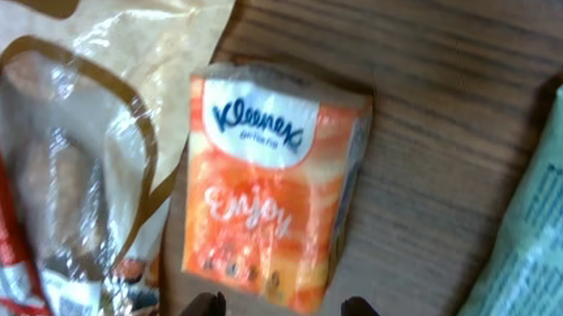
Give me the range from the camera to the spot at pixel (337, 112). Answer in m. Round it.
0.11 m.
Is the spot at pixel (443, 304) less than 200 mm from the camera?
Yes.
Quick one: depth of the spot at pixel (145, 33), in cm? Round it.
13 cm.
